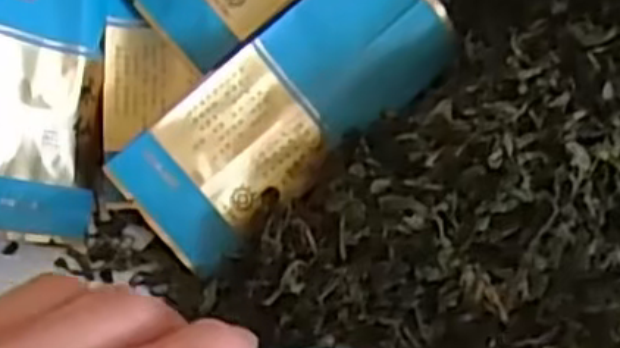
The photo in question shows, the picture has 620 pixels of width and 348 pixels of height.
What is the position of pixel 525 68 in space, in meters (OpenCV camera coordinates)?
(0.072, -0.035, 0.331)

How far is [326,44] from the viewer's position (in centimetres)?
35.5

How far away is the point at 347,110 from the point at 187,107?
0.190ft

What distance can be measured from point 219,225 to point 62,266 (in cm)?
5.9

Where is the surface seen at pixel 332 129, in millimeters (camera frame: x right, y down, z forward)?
(8, -16, 357)

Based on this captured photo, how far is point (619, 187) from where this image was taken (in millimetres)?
310

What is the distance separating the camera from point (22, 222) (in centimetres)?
34.1

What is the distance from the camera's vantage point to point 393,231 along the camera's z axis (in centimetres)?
31.3

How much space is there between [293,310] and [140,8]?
127 millimetres

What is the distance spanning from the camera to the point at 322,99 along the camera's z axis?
35.6 cm

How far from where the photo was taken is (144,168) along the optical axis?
0.341m

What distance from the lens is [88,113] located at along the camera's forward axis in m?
0.355

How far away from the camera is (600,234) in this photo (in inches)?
12.50

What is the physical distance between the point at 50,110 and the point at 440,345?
0.511ft

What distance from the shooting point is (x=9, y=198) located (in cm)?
33.9

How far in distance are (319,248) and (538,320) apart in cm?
7.5

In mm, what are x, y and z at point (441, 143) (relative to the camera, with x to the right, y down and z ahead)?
(42, -10, 319)

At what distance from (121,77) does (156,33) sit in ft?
0.069
